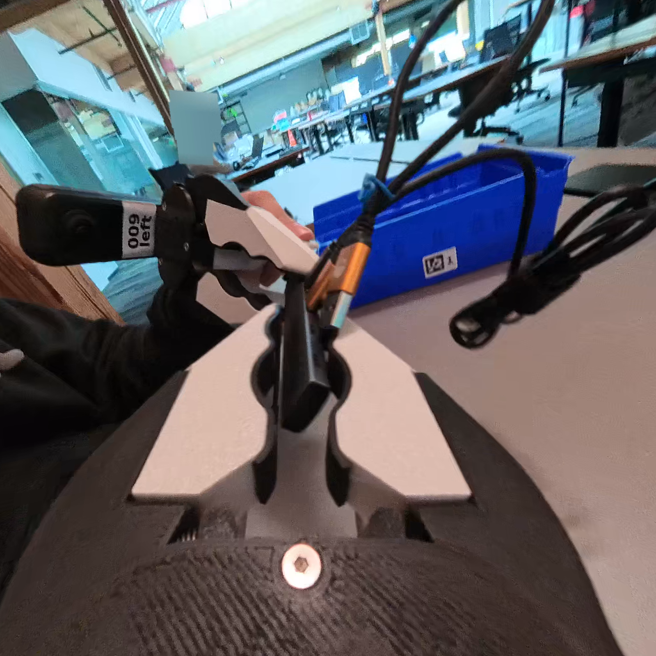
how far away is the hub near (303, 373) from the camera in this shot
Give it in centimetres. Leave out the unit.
9.7

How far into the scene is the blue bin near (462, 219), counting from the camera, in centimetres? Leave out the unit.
39.4

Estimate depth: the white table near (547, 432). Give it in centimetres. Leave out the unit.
24.2

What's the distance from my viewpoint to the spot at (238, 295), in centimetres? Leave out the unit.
20.0

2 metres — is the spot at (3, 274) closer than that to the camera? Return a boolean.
true

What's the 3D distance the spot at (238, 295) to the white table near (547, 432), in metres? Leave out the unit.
0.231

